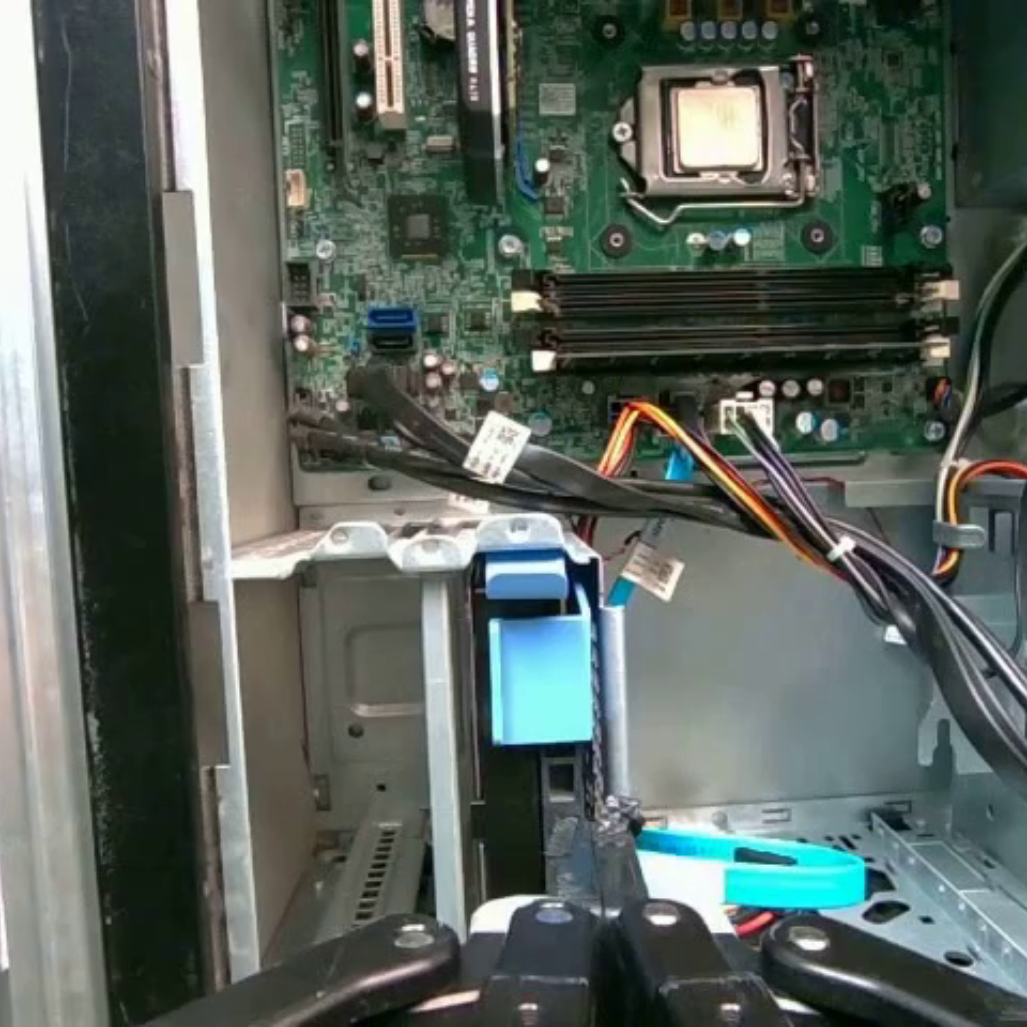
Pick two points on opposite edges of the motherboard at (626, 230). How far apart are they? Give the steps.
True size ≈ 24.1 cm
Edges: (285, 230), (944, 230)
Apparent size = 944 - 285 = 659 px
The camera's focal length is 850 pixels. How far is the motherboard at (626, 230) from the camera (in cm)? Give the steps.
Distance from the camera = focal length × true size / apparent size = 850 × 24.1 / 659 = 31.1 cm
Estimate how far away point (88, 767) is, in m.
0.15
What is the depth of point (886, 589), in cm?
26.5
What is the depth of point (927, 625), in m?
0.25
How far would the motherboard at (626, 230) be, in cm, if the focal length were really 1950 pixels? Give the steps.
Distance from the camera = focal length × true size / apparent size = 1950 × 24.1 / 659 = 71.3 cm
